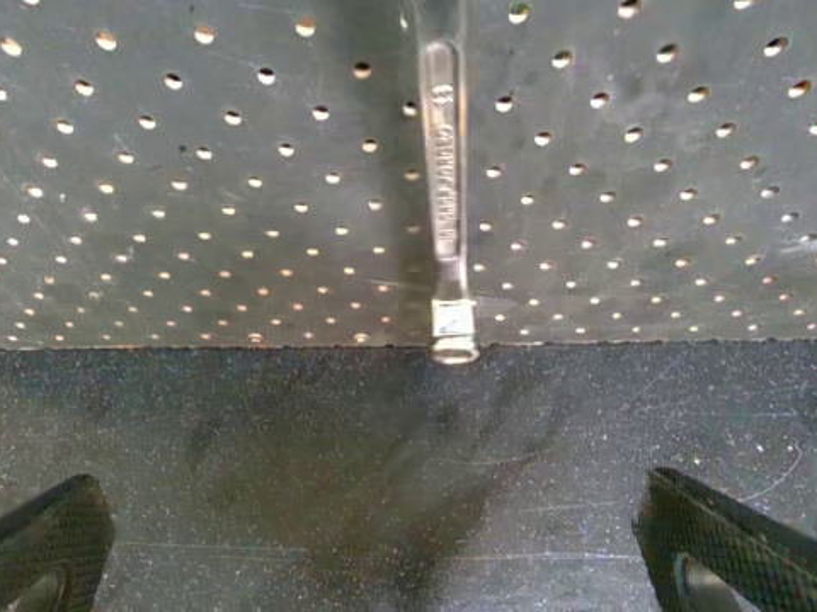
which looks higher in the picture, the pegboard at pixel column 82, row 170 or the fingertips the pegboard at pixel column 82, row 170
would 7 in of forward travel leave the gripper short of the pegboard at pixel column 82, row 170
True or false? false
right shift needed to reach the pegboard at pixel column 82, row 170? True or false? false
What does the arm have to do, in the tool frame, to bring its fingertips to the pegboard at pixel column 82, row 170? left: 3.9 in, up: 1.3 in and forward: 4.2 in
